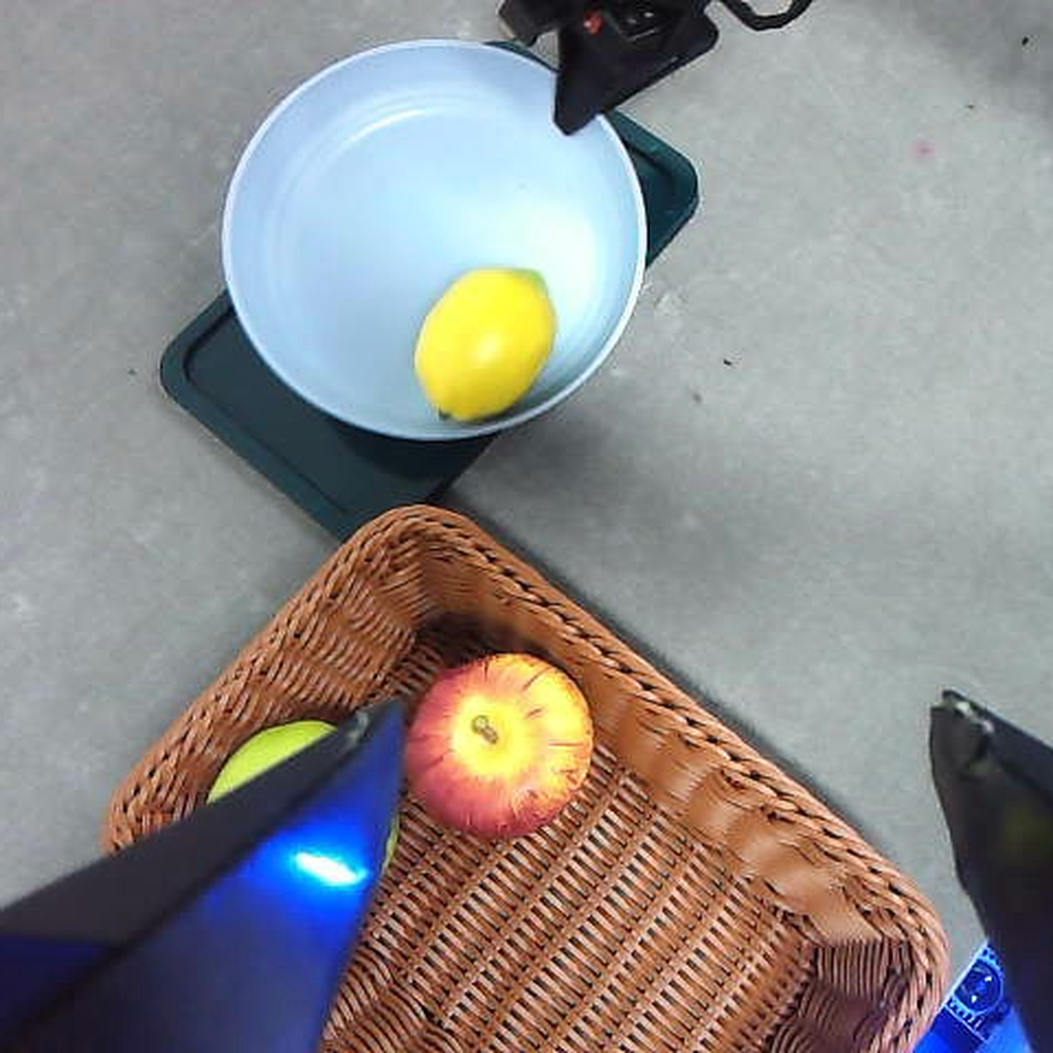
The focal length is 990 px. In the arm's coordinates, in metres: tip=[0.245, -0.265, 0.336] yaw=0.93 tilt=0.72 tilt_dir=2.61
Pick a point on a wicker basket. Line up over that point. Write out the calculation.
Wicker basket: at (610, 922)
Spot straight below the gripper: (740, 842)
Gap right in the image ≈ -0.057 m
Gap up in the image ≈ -0.031 m
Image right, in the arm's axes = (cos(yaw), sin(yaw)) = (cos(0.93), sin(0.93)) = (0.598, 0.802)
Image up, in the arm's axes = (-sin(yaw), cos(yaw)) = (-0.802, 0.598)
Move = gap right * image right + gap up * image up = -0.057 * (0.598, 0.802) + (-0.031) * (-0.802, 0.598) = (-0.009, -0.064) m
Goal = tip + move = (0.245, -0.265) + (-0.009, -0.064) = (0.236, -0.329) m
Distance to move = sqrt((-0.009)^2 + (-0.064)^2) = 0.065 m
Lined up before moving (within 0.02 m)? 0.065 >= 0.02, so no
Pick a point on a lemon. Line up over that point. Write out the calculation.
Lemon: at (485, 343)
Spot straight below the gripper: (740, 842)
Gap right in the image ≈ -0.108 m
Gap up in the image ≈ 0.216 m
Image right, in the arm's axes = (cos(yaw), sin(yaw)) = (cos(0.93), sin(0.93)) = (0.598, 0.802)
Image up, in the arm's axes = (-sin(yaw), cos(yaw)) = (-0.802, 0.598)
Move = gap right * image right + gap up * image up = -0.108 * (0.598, 0.802) + 0.216 * (-0.802, 0.598) = (-0.238, 0.043) m
Goal = tip + move = (0.245, -0.265) + (-0.238, 0.043) = (0.007, -0.222) m
Distance to move = sqrt((-0.238)^2 + 0.043^2) = 0.242 m
Lined up before moving (within 0.02 m)? 0.242 >= 0.02, so no
